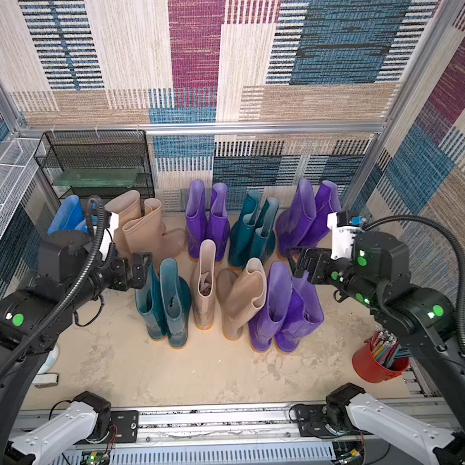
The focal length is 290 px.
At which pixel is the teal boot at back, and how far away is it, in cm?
(242, 228), 85.0 cm
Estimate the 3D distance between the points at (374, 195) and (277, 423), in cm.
83.9
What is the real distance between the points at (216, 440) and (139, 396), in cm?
22.6
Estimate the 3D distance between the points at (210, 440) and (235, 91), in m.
0.967
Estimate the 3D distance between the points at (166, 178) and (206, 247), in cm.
45.4
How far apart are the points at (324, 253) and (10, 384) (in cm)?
53.1
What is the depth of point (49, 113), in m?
0.926
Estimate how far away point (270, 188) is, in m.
1.200
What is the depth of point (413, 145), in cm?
87.4
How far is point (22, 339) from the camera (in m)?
0.369
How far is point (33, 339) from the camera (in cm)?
34.5
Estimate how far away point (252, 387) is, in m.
0.813
